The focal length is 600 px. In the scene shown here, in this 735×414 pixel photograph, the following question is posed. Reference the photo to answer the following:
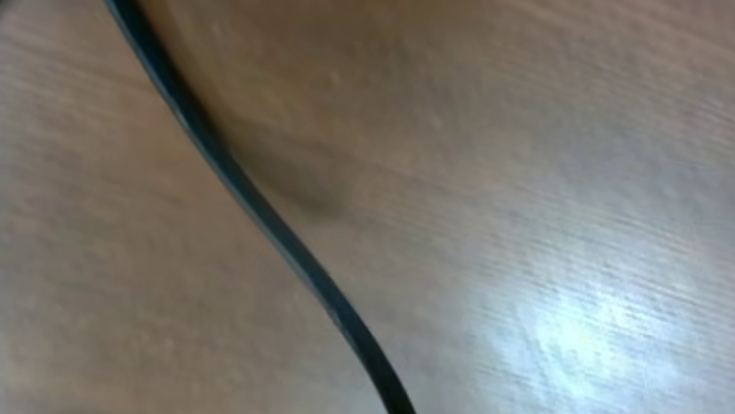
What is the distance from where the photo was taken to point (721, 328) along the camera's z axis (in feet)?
0.543

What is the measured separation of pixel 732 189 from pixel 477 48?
2.86 inches

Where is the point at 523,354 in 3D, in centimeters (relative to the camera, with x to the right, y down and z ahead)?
(4.5, 4.2, 17.0)

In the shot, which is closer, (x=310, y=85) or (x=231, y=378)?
(x=310, y=85)

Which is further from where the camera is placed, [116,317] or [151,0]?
[116,317]

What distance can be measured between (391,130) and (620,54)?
52 mm

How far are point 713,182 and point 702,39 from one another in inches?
1.38

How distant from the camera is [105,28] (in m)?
0.131

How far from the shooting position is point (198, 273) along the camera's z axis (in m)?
0.158

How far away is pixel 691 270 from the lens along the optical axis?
6.19 inches

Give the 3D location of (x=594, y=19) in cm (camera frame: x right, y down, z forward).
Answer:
(4.8, -3.9, 13.0)

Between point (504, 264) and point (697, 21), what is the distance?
0.069 m

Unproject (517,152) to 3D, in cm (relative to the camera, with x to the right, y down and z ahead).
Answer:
(3.5, -1.3, 14.3)

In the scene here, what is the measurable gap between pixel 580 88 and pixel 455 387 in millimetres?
91

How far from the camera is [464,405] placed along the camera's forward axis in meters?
0.178

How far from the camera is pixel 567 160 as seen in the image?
14.4cm

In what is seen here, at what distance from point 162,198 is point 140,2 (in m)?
0.046

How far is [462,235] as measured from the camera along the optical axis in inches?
6.02

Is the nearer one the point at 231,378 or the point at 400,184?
the point at 400,184

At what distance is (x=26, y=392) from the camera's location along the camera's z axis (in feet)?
0.579

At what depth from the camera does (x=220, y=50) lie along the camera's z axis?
133 mm
